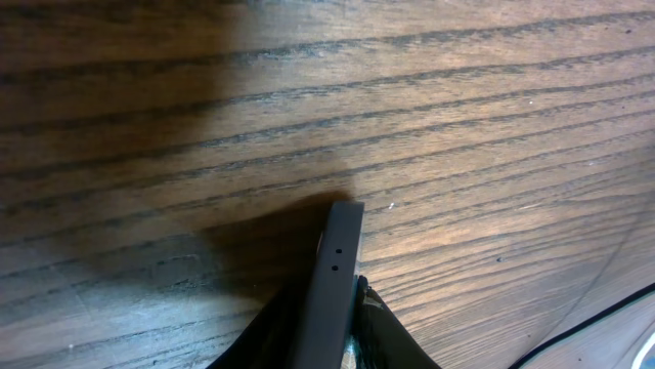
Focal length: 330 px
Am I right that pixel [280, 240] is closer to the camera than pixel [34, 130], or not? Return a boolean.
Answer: False
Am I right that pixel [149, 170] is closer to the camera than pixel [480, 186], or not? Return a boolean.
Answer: True
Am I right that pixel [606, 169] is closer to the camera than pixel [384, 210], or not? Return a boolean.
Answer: False
